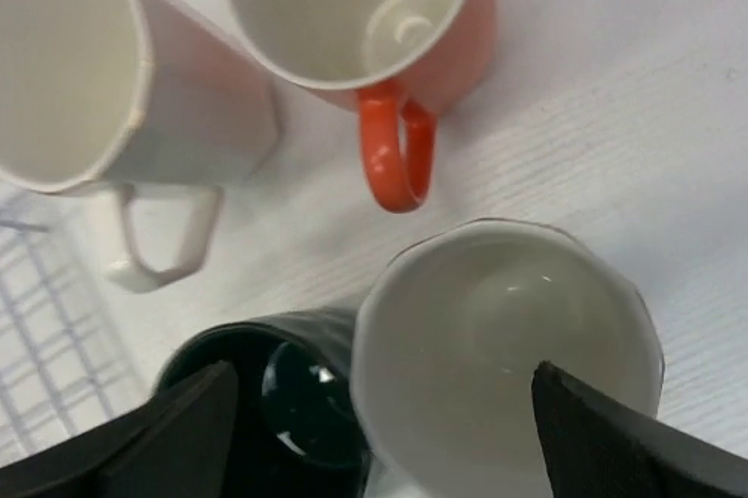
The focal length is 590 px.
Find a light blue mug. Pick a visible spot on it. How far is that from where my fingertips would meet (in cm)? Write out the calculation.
Where the fingertips would meet: pixel (381, 362), depth ≈ 14.9 cm
Light blue mug: pixel (426, 428), depth ≈ 17.4 cm
Ahead = object depth − fingertip depth = 17.4 − 14.9 = 2.5 cm
Right of the fingertips ≈ 1.3 cm
Down from the fingertips ≈ 2.2 cm
Distance = √(ahead² + right² + down²) = √(2.5² + 1.3² + 2.2²) = 3.6 cm
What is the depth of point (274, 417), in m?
0.285
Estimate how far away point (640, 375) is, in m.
0.155
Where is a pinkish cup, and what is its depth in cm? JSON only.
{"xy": [369, 14], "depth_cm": 27.3}
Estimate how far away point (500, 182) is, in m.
0.263
